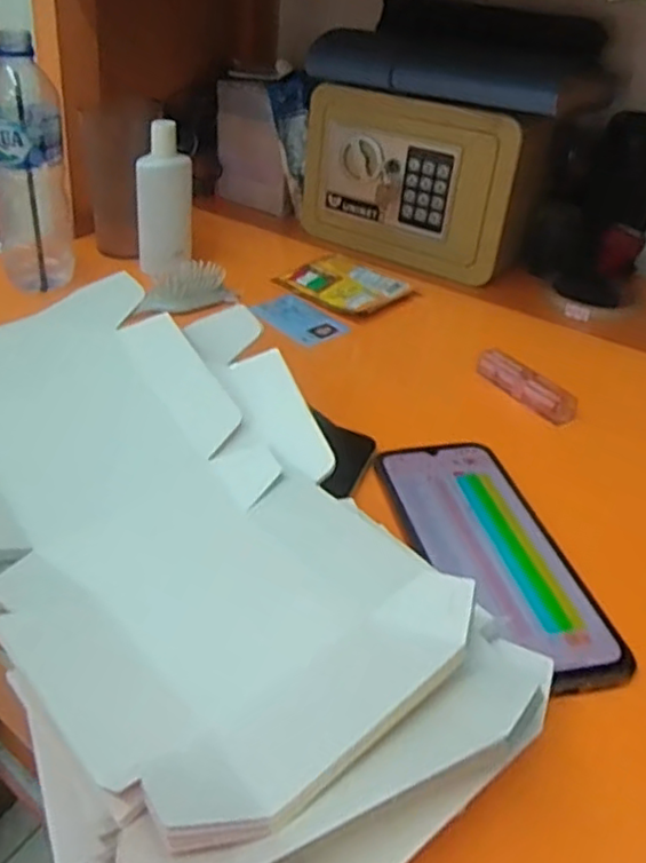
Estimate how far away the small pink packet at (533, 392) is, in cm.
55.2
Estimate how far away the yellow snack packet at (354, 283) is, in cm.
70.2
